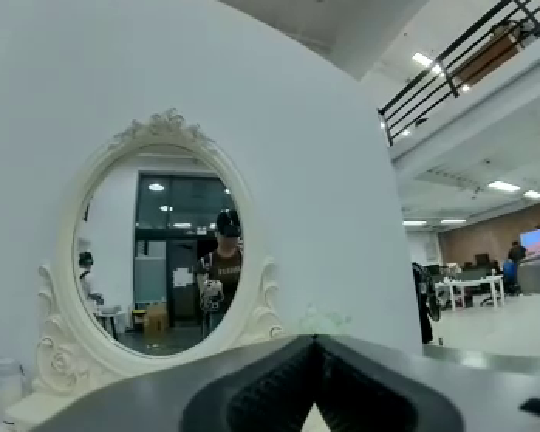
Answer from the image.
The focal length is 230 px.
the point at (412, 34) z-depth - 142.0 in
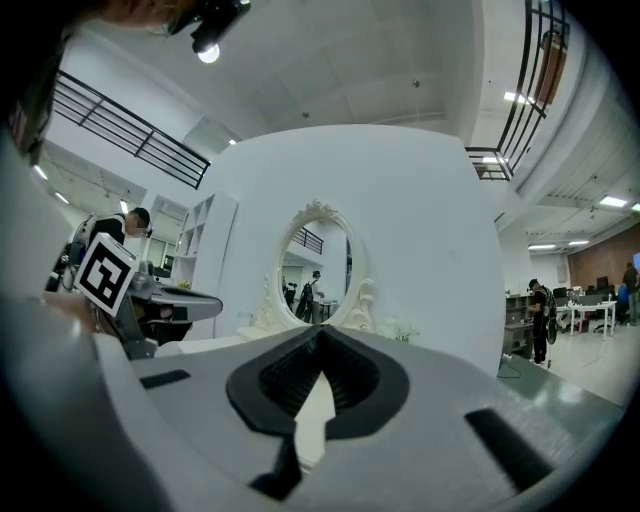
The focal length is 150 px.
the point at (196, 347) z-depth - 21.1 in
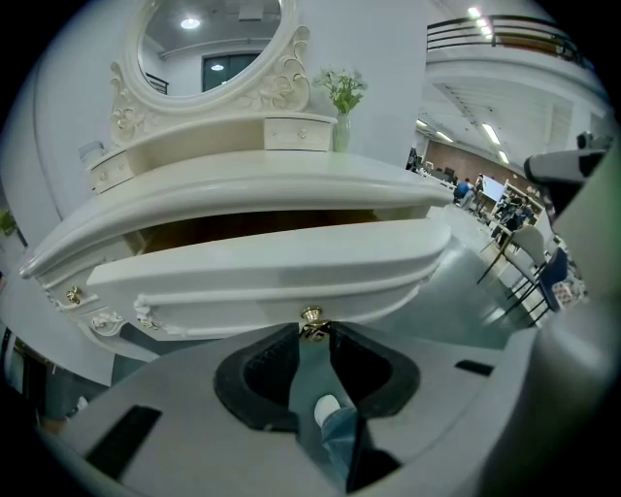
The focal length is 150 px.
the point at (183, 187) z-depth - 3.4 in
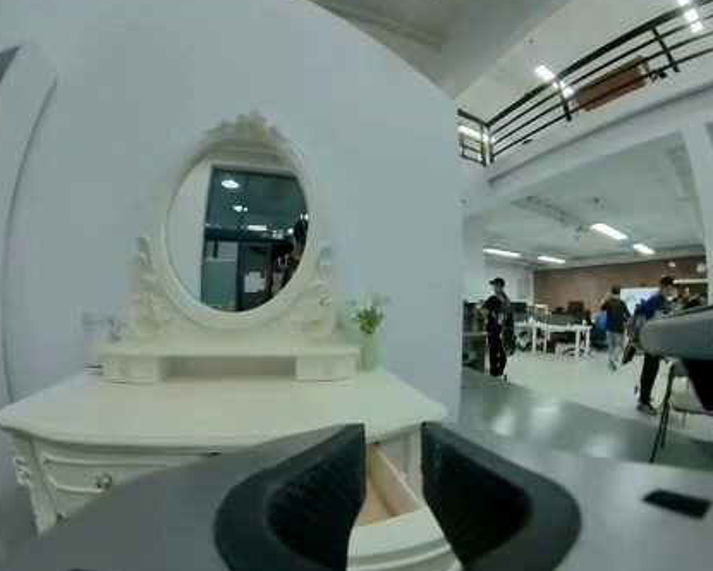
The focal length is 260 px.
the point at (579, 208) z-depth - 123.3 in
